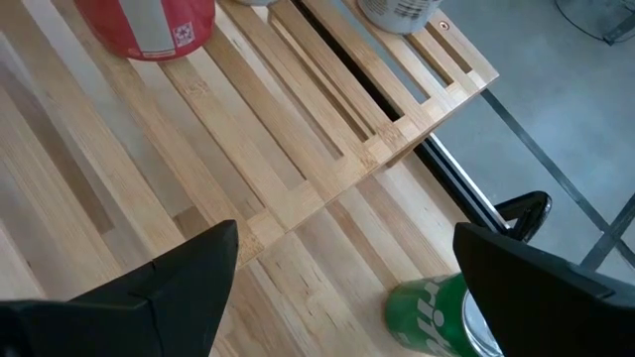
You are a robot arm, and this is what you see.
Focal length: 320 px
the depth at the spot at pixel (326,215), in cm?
34.8 cm

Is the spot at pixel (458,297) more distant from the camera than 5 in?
yes

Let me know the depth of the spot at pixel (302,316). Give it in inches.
12.0 in

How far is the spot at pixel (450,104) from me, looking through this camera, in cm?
22.0 cm

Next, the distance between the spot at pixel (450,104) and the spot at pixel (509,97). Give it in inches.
72.2 in

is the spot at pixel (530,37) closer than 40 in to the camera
no

